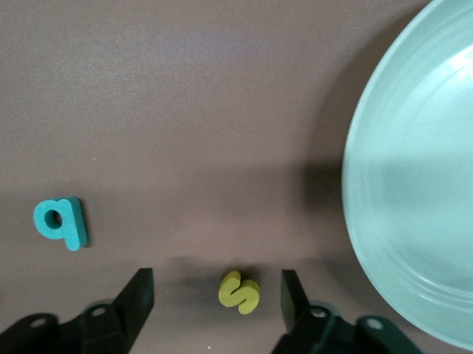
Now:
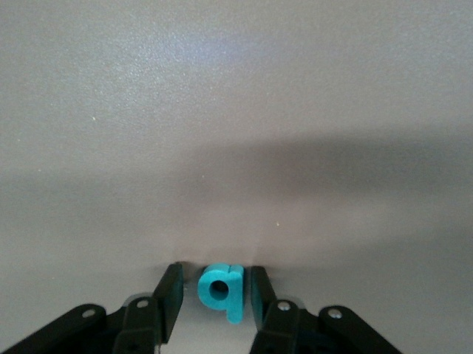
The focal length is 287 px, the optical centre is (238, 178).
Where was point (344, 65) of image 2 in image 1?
[138, 17]
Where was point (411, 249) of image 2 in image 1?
[209, 183]
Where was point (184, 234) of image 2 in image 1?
[13, 170]
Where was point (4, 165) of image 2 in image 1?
out of view
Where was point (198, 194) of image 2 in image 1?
[23, 131]
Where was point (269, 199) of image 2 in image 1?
[85, 136]
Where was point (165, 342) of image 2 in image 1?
on the gripper
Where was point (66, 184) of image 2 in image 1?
out of view
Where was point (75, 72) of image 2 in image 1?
out of view
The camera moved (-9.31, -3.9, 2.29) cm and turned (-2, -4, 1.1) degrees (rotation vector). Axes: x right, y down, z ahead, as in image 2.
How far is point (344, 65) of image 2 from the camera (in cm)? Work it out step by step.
Same point in image 1: (138, 17)
Lens distortion: small
With the camera's turn undone = (138, 17) rotated by (2, 4, -1.1) degrees = (155, 9)
Disparity in x = 155 - 344 = -189 px
Pixels from centre = 155 - 238 = -83 px
Depth = (focal length * move right - pixels from centre * move ahead) / disparity = (287 * (-9.31) - (-83) * 2.29) / (-189) = (-2671.97 - (-190.07)) / (-189) = -2481.9 / (-189) = 13.1 cm
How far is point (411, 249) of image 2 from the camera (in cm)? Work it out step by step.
Same point in image 1: (209, 183)
Lens distortion: small
With the camera's turn undone = (209, 183) rotated by (2, 4, -1.1) degrees = (229, 173)
Disparity in x = 229 - 411 = -182 px
Pixels from centre = 229 - 238 = -9 px
Depth = (focal length * move right - pixels from centre * move ahead) / disparity = (287 * (-9.31) - (-9) * 2.29) / (-182) = (-2671.97 - (-20.61)) / (-182) = -2651.36 / (-182) = 14.6 cm
